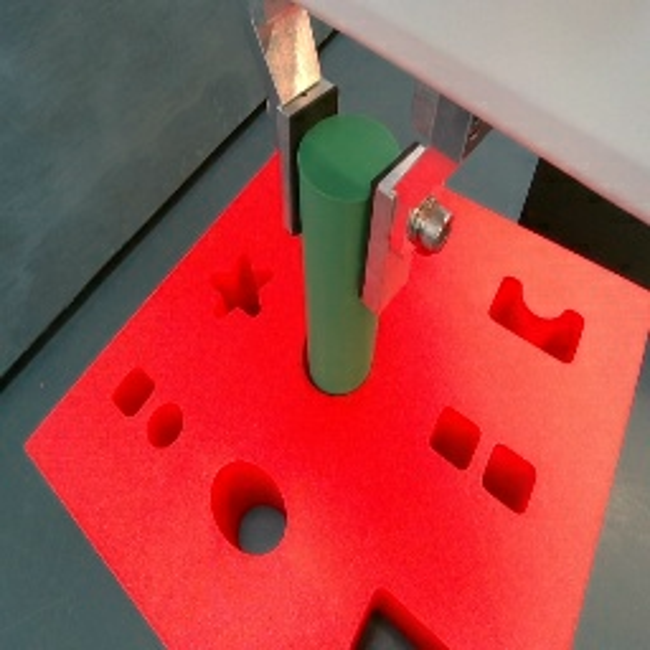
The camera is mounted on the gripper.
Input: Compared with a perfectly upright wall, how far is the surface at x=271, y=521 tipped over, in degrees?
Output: 80
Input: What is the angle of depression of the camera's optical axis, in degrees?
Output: 54
